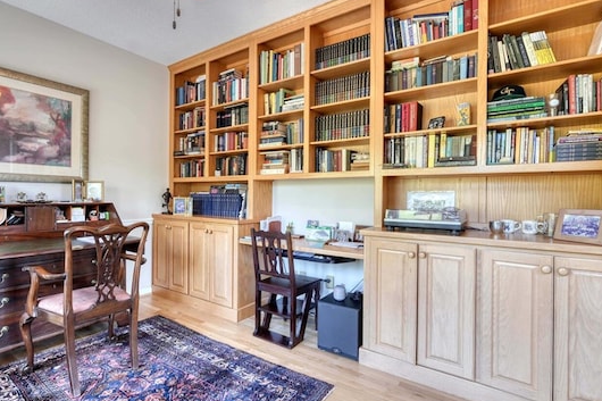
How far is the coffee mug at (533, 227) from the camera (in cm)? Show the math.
Edge pixels: (520, 226), (546, 228)
Actual size ≈ 16.4 cm
Apparent size = sqrt((546 - 520)^2 + (228 - 226)^2) = 26 px
Focal length ≈ 310 px
Distance from the camera = focal length * actual size / apparent size = 310 * 16.4 / 26 = 195.5 cm
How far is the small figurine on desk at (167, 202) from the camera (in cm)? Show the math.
Edge pixels: (166, 187), (166, 213)
Actual size ≈ 31.8 cm
Apparent size = 213 - 187 = 26 px
Distance from the camera = focal length * actual size / apparent size = 310 * 31.8 / 26 = 379.2 cm
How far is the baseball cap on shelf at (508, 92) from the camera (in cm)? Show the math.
Edge pixels: (491, 97), (526, 93)
Actual size ≈ 22.9 cm
Apparent size = sqrt((526 - 491)^2 + (97 - 93)^2) = 35 px
Distance from the camera = focal length * actual size / apparent size = 310 * 22.9 / 35 = 202.8 cm
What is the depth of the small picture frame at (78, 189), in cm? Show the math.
Edge pixels: (78, 179), (78, 201)
Actual size ≈ 21.7 cm
Apparent size = 201 - 179 = 22 px
Distance from the camera = focal length * actual size / apparent size = 310 * 21.7 / 22 = 305.8 cm
